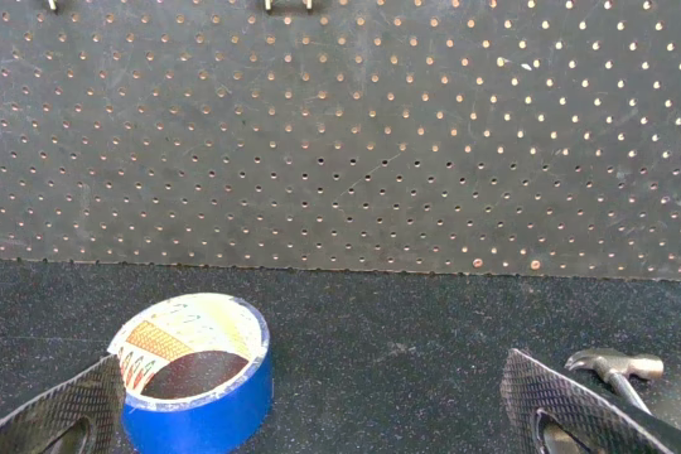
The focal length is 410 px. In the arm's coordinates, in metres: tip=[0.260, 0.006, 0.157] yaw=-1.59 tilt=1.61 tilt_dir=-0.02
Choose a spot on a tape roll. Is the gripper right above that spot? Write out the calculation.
Tape roll: pixel (192, 371)
Spot straight below the gripper: below the picture
Error right in the picture ≈ -0.088 m
Error up in the picture ≈ 0.110 m
Picture right, in the arm's axes = (cos(yaw), sin(yaw)) = (cos(-1.59), sin(-1.59)) = (-0.019, -1.000)
Picture up, in the arm's axes = (-sin(yaw), cos(yaw)) = (1.000, -0.019)
Move = error right × picture right + error up × picture up = -0.088 × (-0.019, -1.000) + 0.110 × (1.000, -0.019) = (0.112, 0.086) m
Target = tip + move = (0.260, 0.006) + (0.112, 0.086) = (0.372, 0.092) m
Distance to move = √(0.112² + 0.086²) = 0.141 m
Lined up (within 0.02 m)? 0.141 ≥ 0.02, so no
